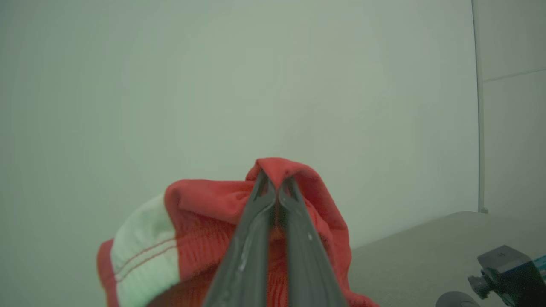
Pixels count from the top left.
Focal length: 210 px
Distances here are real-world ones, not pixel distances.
How far is point (72, 178) away from point (384, 127)? Use a full sentence. The distance of point (72, 178) from point (384, 127) is about 0.96 metres.
is point (228, 100) further away than 0.3 metres from cam
(yes/no) Yes.
What's the spatial distance between point (364, 144) and point (383, 273)? Use a full sentence. As the crow flies, point (364, 144) to point (383, 273) is 0.43 metres.
What's the depth to point (72, 178)? Use a full sentence. The camera sees point (72, 178) at a depth of 0.43 metres.
how far away is point (322, 162) from the camera in this shot
Use a full sentence. In this image, the depth of point (322, 162) is roughly 0.70 metres.
Depth estimate for point (364, 144), please. Use a full sentence. Point (364, 144) has a depth from the camera of 0.77 metres.
